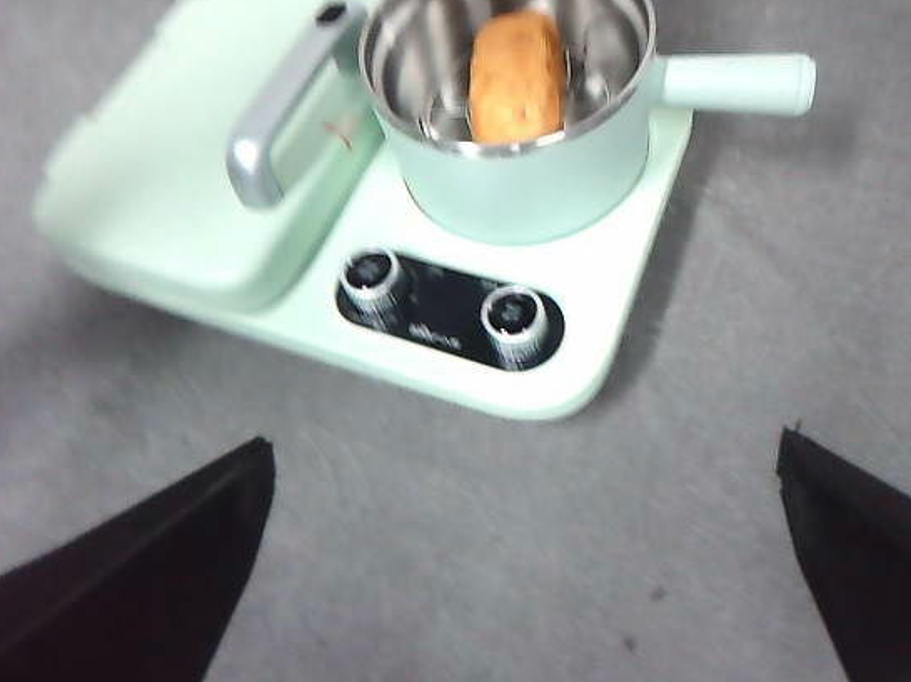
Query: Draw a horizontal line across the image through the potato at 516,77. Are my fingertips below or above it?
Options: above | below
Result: below
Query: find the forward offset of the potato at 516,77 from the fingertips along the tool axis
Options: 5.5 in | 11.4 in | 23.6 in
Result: 11.4 in
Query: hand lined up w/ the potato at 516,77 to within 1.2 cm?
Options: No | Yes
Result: No
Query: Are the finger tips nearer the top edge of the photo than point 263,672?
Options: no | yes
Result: yes
